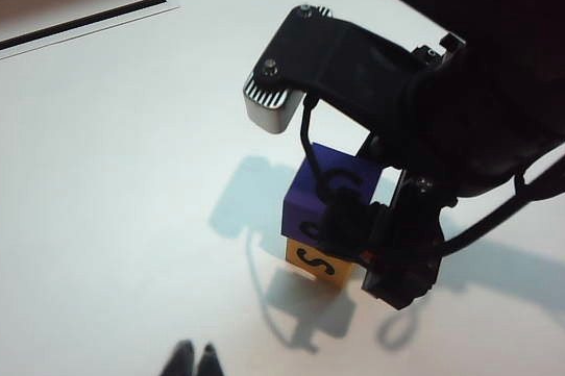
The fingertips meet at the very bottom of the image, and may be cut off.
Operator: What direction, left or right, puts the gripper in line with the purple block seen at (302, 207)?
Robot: Right.
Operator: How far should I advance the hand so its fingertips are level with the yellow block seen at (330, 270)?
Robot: 21.1 cm.
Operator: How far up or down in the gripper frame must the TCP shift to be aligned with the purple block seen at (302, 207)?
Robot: Down by 8.6 cm.
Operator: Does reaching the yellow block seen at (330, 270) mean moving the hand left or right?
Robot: Right.
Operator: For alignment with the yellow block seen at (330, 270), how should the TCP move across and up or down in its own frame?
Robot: Right by 7.3 cm, down by 15.6 cm.
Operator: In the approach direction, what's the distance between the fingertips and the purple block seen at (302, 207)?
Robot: 18.8 cm.
